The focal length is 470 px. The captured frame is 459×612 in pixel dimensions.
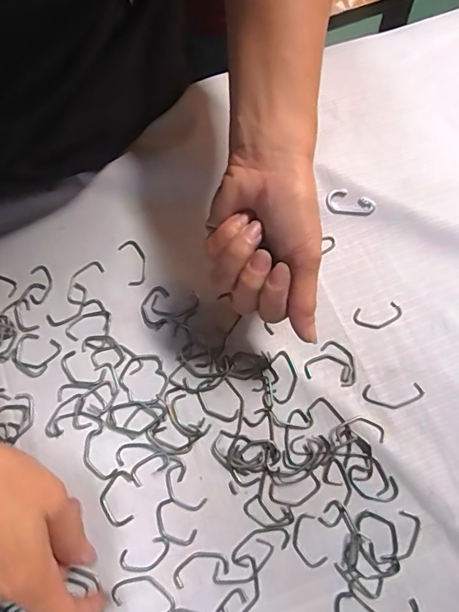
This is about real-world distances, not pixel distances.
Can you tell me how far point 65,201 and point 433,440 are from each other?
33.6 centimetres

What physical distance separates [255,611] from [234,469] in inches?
3.36

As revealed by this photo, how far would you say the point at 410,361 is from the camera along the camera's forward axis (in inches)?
13.41

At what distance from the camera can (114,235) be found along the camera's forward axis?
376 millimetres

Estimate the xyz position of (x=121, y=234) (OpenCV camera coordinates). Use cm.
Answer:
(-8.6, -5.7, 37.6)

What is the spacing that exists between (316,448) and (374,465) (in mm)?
40

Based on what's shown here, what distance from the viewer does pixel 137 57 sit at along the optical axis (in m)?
0.328

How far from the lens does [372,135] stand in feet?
1.292

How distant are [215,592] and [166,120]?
35.2cm

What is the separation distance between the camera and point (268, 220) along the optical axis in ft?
0.926

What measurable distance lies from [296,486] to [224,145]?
263 mm

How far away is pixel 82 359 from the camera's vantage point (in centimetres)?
34.9

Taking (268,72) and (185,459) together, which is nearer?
(268,72)

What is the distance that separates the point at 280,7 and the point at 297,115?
61 mm

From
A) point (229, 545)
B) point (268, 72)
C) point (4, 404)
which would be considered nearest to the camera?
point (268, 72)

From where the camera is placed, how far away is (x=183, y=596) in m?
0.301

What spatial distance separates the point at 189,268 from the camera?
36.5cm

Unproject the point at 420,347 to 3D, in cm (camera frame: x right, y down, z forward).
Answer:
(13.9, 3.0, 34.3)

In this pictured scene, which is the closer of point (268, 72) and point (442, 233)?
point (268, 72)

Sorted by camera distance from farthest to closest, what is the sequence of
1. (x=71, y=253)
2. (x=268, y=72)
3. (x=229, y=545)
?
(x=71, y=253) → (x=229, y=545) → (x=268, y=72)

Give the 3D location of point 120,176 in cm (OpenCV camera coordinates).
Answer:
(-8.8, -10.5, 38.4)

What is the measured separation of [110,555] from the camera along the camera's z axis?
1.014 ft

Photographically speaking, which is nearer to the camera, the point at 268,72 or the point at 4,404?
the point at 268,72
